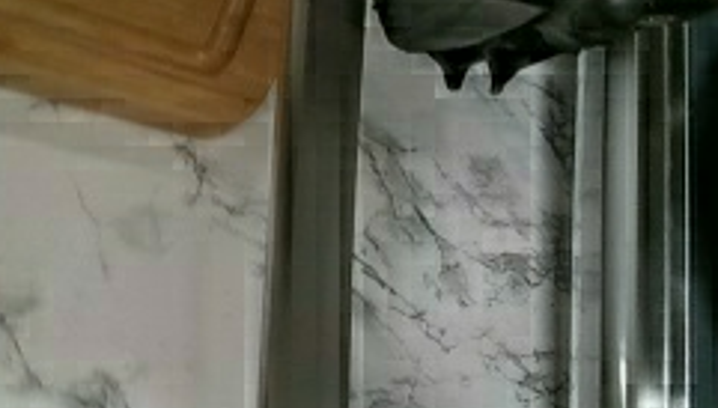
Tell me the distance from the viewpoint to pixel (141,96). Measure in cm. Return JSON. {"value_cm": 26.9}
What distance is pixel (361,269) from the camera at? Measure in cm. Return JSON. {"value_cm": 31.5}
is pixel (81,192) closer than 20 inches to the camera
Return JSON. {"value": true}
